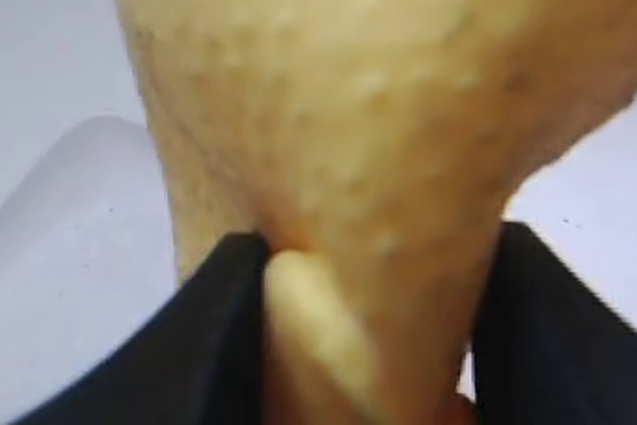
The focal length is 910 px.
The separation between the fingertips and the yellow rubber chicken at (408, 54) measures 52 millimeters.
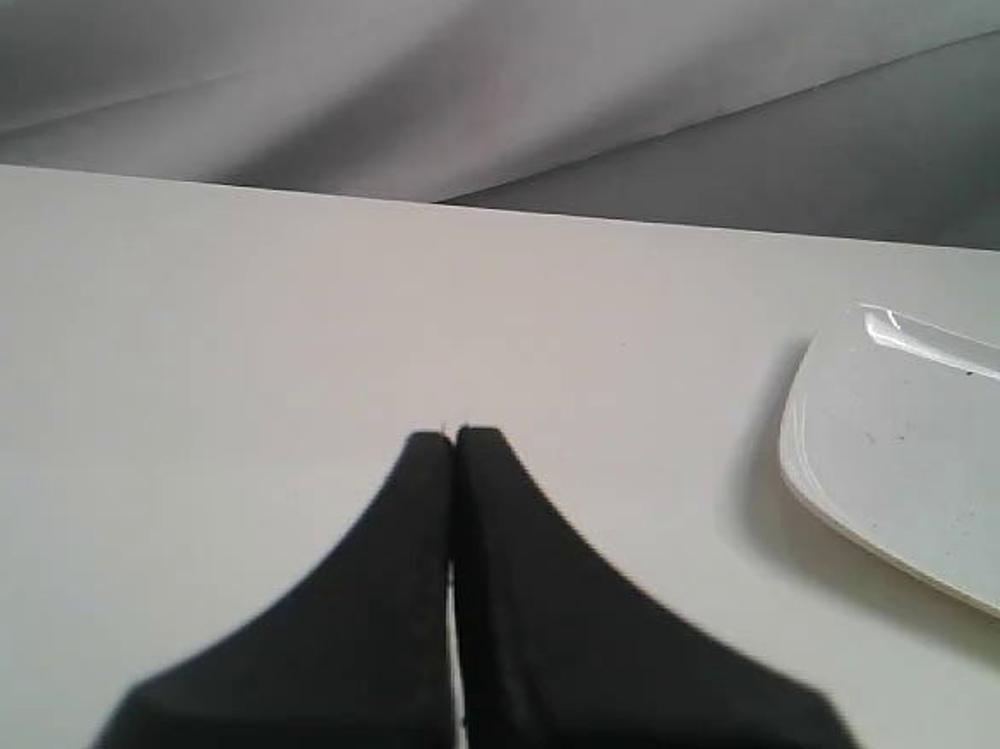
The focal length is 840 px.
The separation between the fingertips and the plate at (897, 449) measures 412 millimeters.
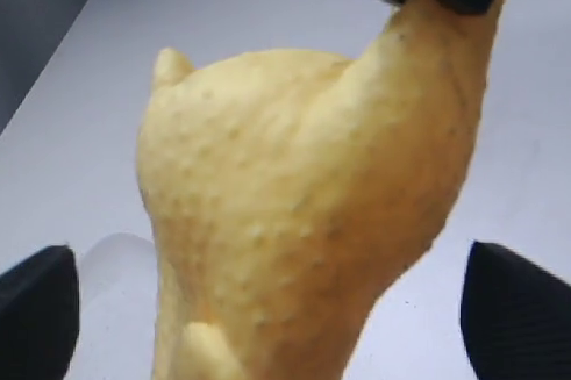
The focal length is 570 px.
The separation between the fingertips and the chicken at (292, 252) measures 36 millimeters.
